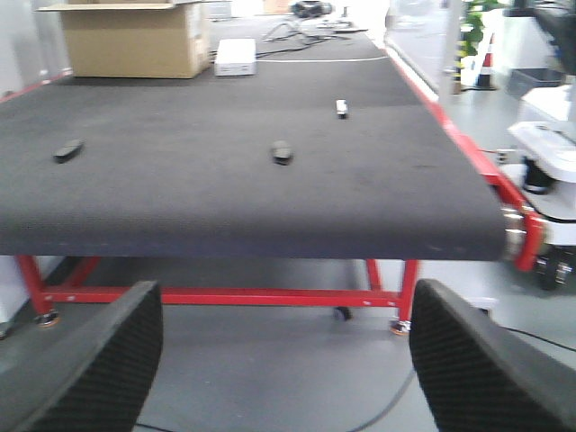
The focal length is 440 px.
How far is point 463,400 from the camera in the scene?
0.092 metres

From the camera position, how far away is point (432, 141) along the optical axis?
3.191ft

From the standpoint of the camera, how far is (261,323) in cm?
160.9

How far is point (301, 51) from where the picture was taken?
2118 millimetres

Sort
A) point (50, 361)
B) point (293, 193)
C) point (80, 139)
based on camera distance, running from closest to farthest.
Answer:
point (50, 361) → point (293, 193) → point (80, 139)

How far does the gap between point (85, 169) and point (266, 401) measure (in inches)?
33.42

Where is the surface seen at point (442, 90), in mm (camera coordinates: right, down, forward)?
(433, -317, 1244)

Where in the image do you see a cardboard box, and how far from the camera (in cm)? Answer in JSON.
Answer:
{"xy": [136, 38], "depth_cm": 155.8}

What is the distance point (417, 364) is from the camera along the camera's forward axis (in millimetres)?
114

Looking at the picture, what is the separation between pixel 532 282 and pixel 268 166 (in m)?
1.425

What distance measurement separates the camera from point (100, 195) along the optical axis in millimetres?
782

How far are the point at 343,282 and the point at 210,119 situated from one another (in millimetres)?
884

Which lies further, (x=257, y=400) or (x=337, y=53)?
(x=337, y=53)

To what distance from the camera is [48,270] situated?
1.572m

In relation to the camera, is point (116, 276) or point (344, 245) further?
point (116, 276)

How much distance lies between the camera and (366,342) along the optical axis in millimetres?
1514

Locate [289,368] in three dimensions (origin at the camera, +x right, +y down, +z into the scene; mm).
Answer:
(7, 526, 1420)

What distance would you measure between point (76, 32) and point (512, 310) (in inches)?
73.34
